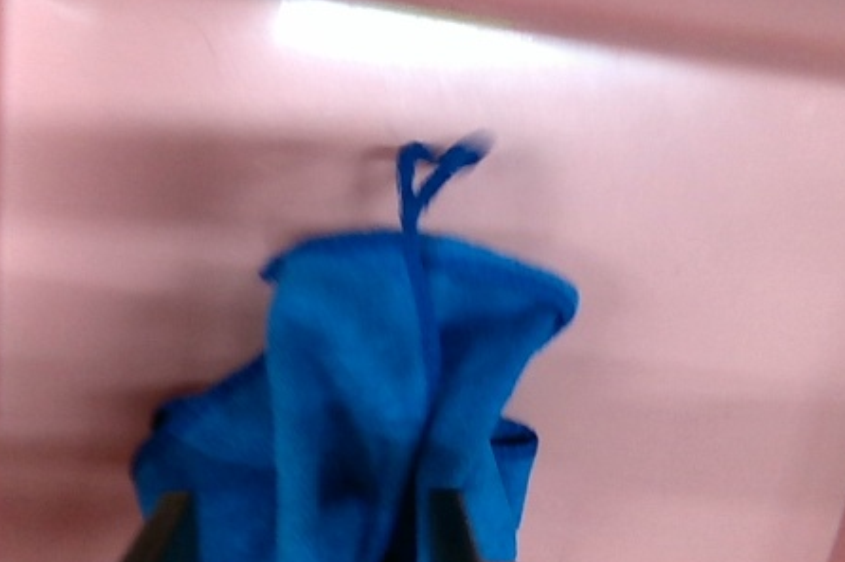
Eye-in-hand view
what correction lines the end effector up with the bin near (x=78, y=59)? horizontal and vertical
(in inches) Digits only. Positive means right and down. [-2.9, -4.5]
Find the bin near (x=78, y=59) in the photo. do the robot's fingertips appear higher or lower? Lower
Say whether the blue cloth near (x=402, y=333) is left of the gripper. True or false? False
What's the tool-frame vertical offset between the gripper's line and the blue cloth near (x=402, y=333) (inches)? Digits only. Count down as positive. -1.4
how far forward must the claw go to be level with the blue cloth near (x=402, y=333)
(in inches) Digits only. 1.6
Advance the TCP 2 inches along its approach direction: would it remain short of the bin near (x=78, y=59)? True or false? True
